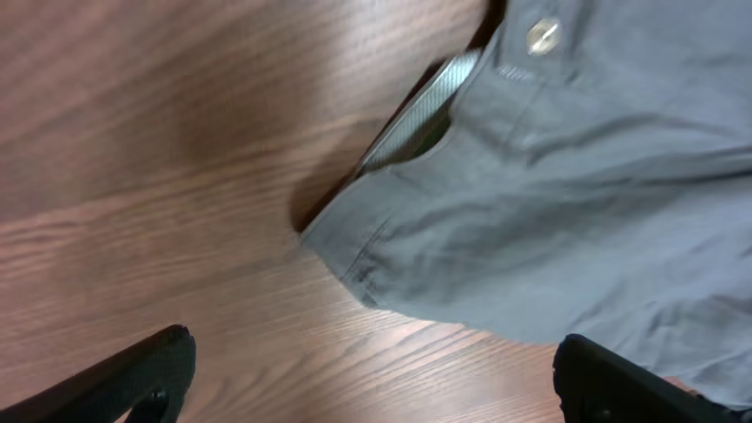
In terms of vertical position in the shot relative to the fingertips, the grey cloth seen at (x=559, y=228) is further up.
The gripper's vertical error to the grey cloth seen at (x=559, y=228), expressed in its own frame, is 4.9 cm down.
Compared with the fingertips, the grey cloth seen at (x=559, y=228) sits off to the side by 12.2 cm to the right.
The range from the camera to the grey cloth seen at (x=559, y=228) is 25.3 cm.
